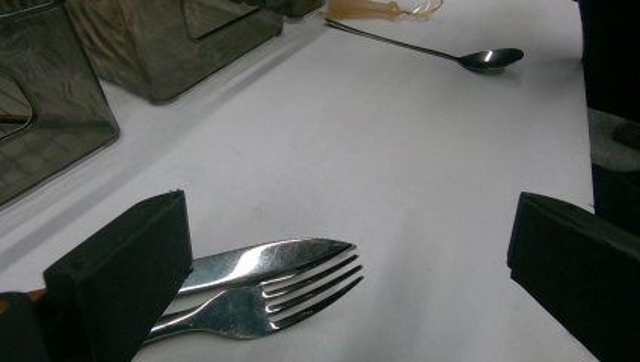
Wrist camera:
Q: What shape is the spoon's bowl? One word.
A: Oval
Q: the depth at the knife at (264,261), in mm? Answer in JSON.
A: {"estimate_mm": 148}
Q: distance from camera to the spot at pixel (384,223), in mm? Answer in JSON.
A: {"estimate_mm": 172}
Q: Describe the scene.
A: A white tabletop holds a fork and a knife lying together near a dark gripper finger, with a spoon farther away. Smoky, see-through containers stand at the upper left, and a second gripper finger is at the right.
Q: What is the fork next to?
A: The fork is lying next to a knife.
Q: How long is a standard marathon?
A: About 42.2 kilometres
Q: Say which is more distant from the camera: the fork at (257,300) or the spoon at (489,59). Answer in JSON.
A: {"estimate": "spoon"}
Q: How far away from the viewer does the spot at pixel (488,296) sit, in mm? Answer in JSON.
A: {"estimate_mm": 149}
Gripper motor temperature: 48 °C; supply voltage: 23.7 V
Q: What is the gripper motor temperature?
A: 48 °C
